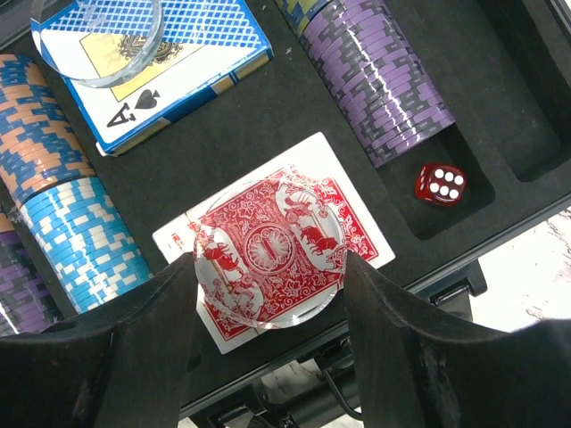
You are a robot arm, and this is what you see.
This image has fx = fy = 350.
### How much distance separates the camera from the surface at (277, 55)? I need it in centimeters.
15.9 cm.

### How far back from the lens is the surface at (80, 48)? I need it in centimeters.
It's about 15.3 cm away.

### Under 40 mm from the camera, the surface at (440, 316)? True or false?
false

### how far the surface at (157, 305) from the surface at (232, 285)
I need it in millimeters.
Just about 65 mm.

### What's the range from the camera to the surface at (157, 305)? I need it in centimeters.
Somewhere near 9.0 cm.

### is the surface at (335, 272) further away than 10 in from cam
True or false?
false

